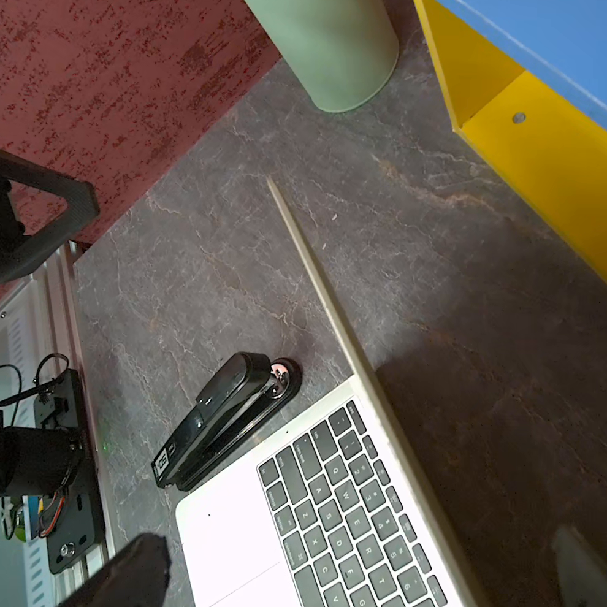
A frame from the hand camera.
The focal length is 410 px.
the black stapler long side ... 14.7cm
